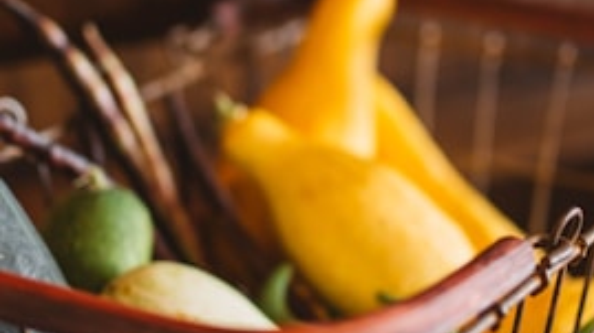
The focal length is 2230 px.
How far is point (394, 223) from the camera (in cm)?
119.2
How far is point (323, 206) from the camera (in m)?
1.211
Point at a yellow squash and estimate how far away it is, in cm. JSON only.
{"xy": [345, 215], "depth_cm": 120.2}
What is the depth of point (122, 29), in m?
1.394
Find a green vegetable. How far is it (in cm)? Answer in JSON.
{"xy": [202, 309], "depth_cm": 106.3}
